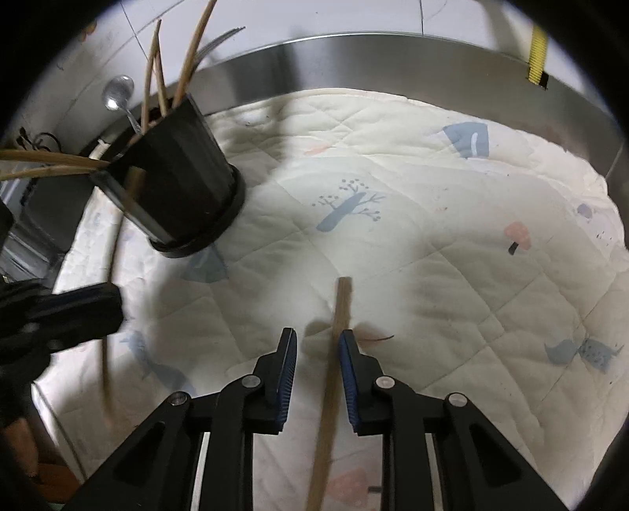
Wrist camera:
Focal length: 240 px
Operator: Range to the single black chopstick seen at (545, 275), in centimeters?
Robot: I can't see the single black chopstick here.
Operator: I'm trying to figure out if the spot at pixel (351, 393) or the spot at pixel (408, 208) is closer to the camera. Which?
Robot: Looks like the spot at pixel (351, 393).
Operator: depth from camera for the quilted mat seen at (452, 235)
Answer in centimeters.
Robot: It's roughly 14.9 centimeters from the lens.
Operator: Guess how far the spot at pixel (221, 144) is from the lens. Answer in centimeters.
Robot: It's roughly 25.7 centimeters from the lens.
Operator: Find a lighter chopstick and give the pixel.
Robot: (342, 307)
